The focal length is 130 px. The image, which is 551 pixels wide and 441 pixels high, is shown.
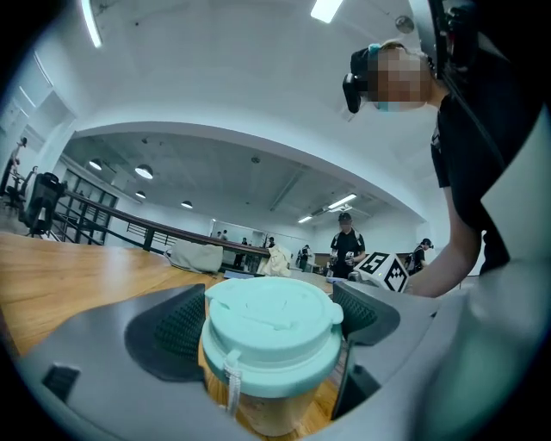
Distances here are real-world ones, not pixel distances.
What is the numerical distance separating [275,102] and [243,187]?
3404 mm

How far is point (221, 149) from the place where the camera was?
10.003 ft

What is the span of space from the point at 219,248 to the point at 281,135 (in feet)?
4.576

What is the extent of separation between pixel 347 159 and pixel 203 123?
6.170 feet

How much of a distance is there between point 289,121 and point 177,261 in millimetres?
1965

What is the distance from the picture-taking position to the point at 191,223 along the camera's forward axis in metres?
4.854

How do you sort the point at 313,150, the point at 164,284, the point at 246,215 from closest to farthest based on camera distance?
1. the point at 164,284
2. the point at 313,150
3. the point at 246,215

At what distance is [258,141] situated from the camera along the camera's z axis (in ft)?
4.388

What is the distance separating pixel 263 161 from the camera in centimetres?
334.3

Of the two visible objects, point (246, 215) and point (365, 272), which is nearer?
point (365, 272)

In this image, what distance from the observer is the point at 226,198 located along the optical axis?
5387mm

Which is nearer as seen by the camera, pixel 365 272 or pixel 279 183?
pixel 365 272

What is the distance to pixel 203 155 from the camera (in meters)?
3.279

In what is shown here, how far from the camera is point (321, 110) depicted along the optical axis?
169.8 centimetres

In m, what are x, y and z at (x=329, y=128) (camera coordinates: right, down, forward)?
(0.856, -1.409, 1.650)

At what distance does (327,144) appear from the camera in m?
1.542

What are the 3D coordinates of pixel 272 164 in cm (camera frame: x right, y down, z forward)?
(-2.4, -156.3, 340.3)
